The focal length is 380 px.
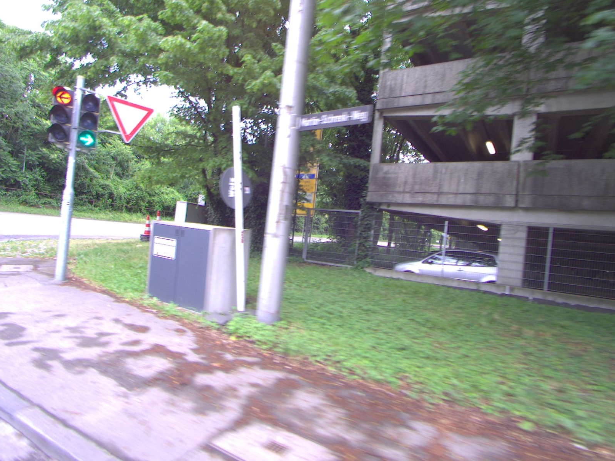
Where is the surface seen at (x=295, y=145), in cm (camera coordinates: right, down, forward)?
(-16, -111, 514)

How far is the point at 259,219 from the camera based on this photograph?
14170 mm

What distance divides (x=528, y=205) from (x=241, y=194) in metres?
7.79

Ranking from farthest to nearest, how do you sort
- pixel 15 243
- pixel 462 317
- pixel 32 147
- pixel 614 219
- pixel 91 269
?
1. pixel 32 147
2. pixel 15 243
3. pixel 614 219
4. pixel 91 269
5. pixel 462 317

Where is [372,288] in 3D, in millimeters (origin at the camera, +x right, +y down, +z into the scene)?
(1466, 1255, 8500)

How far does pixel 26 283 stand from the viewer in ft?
21.0

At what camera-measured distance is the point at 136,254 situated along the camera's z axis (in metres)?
10.1

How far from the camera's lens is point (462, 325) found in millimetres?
5818

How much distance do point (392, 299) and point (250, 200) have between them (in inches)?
139

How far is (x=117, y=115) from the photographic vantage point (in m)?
6.83

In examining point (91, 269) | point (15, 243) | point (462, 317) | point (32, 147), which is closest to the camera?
point (462, 317)

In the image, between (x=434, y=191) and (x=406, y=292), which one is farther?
(x=434, y=191)

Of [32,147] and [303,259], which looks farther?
[32,147]

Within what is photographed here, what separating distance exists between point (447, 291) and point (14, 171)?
3243cm

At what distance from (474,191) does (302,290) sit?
18.8ft

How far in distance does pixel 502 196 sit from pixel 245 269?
755 cm

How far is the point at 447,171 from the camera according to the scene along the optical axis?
35.6 feet

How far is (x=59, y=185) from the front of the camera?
103ft

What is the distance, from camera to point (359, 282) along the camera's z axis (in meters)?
9.38

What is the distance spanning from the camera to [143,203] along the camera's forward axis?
37.5 meters

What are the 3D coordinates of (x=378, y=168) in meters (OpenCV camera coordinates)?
(2.23, -1.88, 11.99)

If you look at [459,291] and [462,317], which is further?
[459,291]

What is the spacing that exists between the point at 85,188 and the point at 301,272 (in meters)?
29.9
